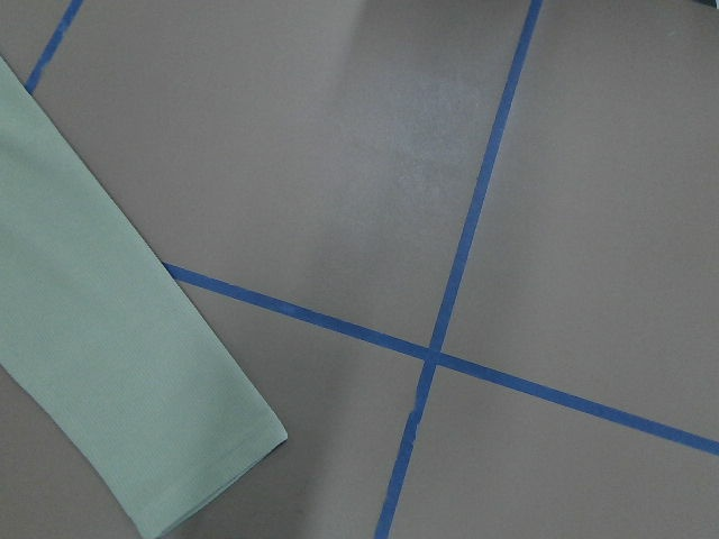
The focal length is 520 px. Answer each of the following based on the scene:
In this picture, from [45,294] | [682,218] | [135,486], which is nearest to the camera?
[135,486]

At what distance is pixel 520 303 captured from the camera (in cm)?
42.2

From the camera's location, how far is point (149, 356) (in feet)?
1.321

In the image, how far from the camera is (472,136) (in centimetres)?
45.5

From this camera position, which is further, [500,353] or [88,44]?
[88,44]

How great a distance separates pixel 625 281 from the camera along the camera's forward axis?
429mm

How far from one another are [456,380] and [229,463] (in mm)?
183

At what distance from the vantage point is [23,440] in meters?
0.386

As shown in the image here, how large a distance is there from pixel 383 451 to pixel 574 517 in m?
0.150

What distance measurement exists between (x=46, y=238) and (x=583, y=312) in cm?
44.0

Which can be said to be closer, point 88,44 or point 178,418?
point 178,418

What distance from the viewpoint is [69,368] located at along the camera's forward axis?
0.399m

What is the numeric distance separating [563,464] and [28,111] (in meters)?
0.527

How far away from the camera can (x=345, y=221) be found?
17.05 inches

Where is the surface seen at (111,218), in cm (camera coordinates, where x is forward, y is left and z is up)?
(42.7, 20.5, 4.1)

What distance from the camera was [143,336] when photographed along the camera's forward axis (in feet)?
1.332

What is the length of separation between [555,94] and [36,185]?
455 mm

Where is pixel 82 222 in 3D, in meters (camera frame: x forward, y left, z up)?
(0.425, 0.228, 0.037)

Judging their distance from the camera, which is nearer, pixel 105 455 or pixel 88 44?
pixel 105 455

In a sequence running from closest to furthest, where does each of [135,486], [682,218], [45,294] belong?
1. [135,486]
2. [45,294]
3. [682,218]

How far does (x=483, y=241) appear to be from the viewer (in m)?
0.433

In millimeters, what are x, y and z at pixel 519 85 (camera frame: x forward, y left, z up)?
(468, -143, 164)

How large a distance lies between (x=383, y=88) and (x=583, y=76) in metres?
0.183
